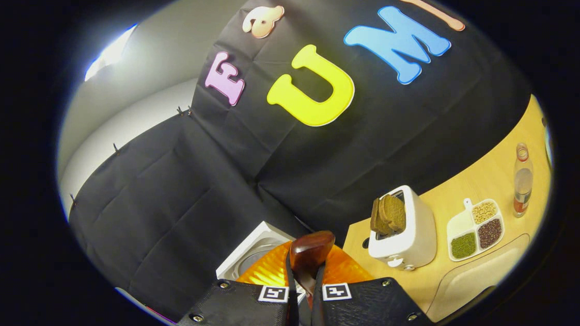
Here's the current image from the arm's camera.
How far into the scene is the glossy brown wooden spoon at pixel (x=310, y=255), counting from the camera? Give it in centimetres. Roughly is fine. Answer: 9 centimetres.
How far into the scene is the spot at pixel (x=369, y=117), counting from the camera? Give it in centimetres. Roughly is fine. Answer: 51 centimetres.
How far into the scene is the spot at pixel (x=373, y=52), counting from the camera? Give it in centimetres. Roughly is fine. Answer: 38 centimetres.
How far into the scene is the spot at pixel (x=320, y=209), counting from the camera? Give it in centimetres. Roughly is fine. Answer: 78 centimetres.
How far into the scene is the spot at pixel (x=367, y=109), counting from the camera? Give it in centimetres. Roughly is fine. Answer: 50 centimetres.
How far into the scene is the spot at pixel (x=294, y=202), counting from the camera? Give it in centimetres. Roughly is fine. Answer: 83 centimetres.
